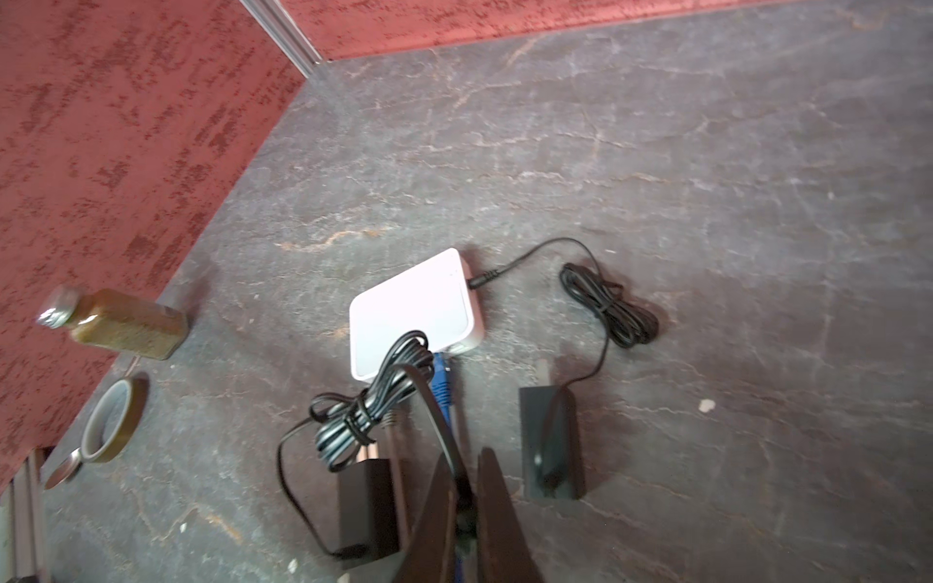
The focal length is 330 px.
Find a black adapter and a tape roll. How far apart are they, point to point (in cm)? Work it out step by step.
Black adapter: at (559, 482), depth ≈ 15.4 cm
Tape roll: at (128, 391), depth ≈ 39.6 cm
Gap across the image ≈ 45.0 cm
Depth gap = 39.6 − 15.4 = 24.2 cm
Straight-line distance = √(gap across the image² + depth gap²) = √(45.0² + 24.2²) = 51.1 cm
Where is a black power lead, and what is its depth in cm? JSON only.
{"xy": [630, 324], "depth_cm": 18.7}
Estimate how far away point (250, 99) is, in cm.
58.0
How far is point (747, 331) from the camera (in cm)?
17.3
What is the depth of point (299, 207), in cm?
42.1
